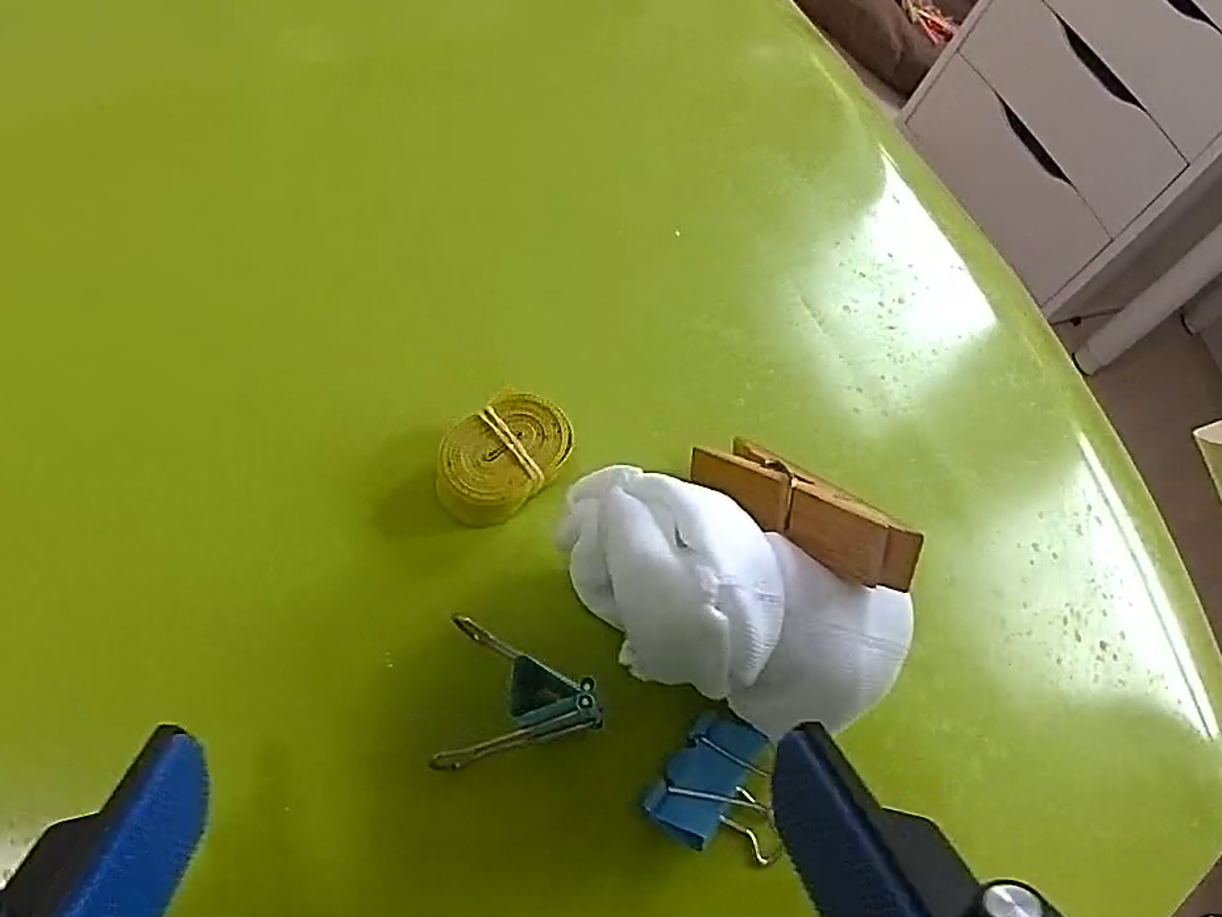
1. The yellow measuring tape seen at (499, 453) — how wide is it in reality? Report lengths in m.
around 0.021 metres
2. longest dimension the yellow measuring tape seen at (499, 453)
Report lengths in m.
around 0.031 metres
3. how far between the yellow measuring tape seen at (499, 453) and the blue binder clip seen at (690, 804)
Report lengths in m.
around 0.080 metres
